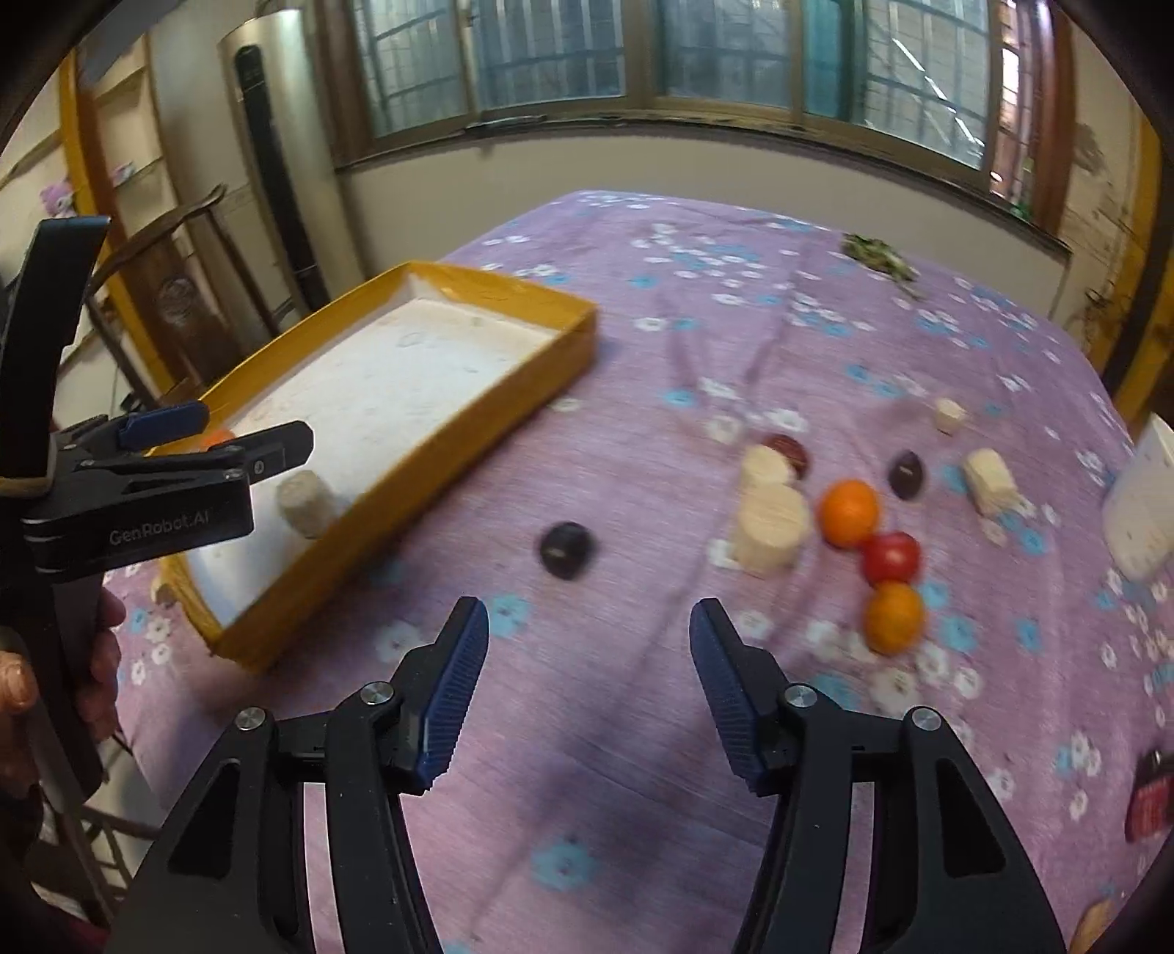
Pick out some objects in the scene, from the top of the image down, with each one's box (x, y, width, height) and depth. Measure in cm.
yellow wooden tray: [161, 262, 435, 409]; 16.3 cm
wooden cylinder block: [740, 445, 56, 50]; 22.1 cm
wooden cylinder block: [277, 470, 60, 69]; 20.7 cm
orange fruit: [818, 480, 62, 69]; 18.5 cm
wooden cylinder block: [731, 485, 81, 91]; 18.4 cm
black ball: [539, 522, 55, 58]; 19.6 cm
red tomato: [861, 532, 60, 55]; 17.1 cm
orange fruit: [863, 581, 62, 74]; 15.0 cm

